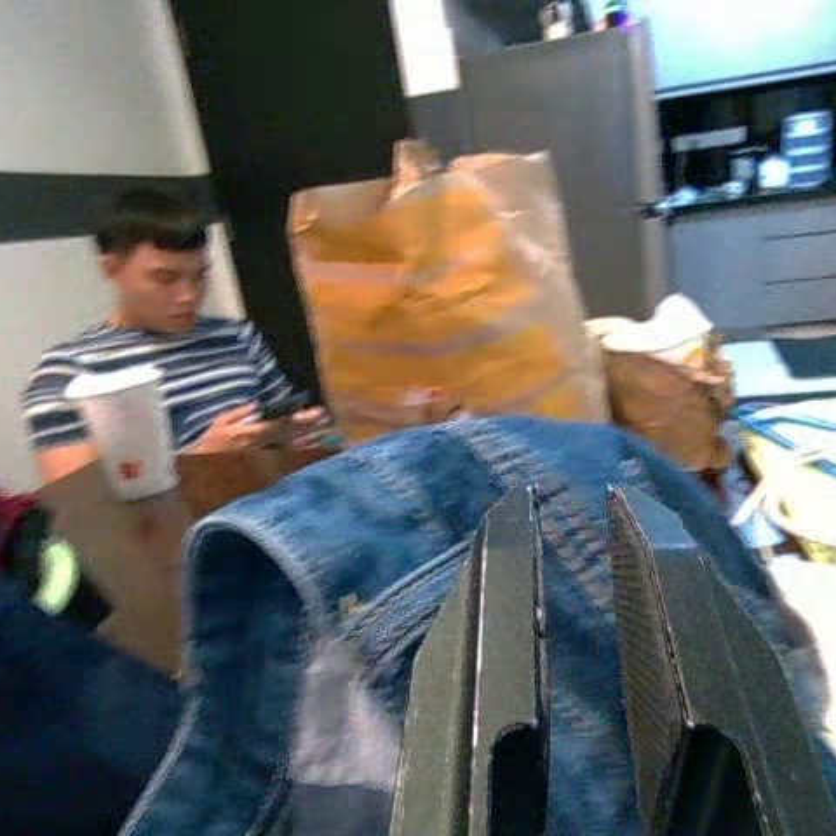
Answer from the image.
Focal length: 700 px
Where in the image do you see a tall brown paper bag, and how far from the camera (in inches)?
432,298, 15.0 inches

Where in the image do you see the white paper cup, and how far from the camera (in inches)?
129,432, 26.4 inches

